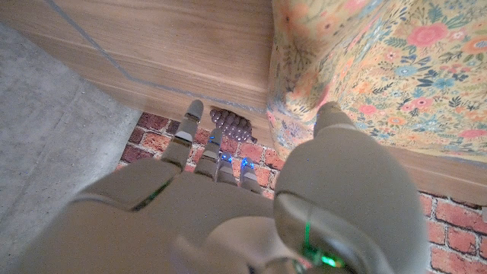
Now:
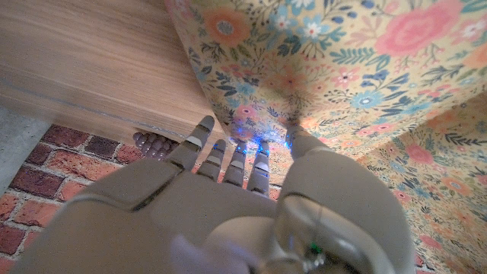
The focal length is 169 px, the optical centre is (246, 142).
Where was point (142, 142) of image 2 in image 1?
[217, 118]
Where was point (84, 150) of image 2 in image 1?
[166, 132]
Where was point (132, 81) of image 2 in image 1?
[226, 50]
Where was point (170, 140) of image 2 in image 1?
[238, 115]
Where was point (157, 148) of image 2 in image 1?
[230, 123]
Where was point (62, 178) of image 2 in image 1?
[152, 154]
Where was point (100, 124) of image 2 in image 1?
[181, 106]
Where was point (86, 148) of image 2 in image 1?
[167, 131]
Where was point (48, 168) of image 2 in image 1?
[143, 146]
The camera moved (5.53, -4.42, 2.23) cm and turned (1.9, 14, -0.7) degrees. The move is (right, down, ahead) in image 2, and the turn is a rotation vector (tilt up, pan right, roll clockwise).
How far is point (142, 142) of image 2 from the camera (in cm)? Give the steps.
Same point in image 1: (217, 118)
Lens distortion: small
Without the rotation = (217, 118) rotated by (-1.9, -14, 0.7) degrees = (172, 121)
Parallax in x = 172 - 142 = 30 px
Pixels from centre = 172 - 246 = -74 px
Depth = (focal length × move right - pixels from centre × move ahead) / parallax = (169 × 5.53 - (-74) × 2.23) / 30 = (934.57 - (-165.02)) / 30 = 1099.59 / 30 = 36.7 cm
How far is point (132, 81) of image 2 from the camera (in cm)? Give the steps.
Same point in image 1: (226, 50)
Lens distortion: small, but non-square pixels can throw off triangulation
Estimated depth ≈ 20.8 cm
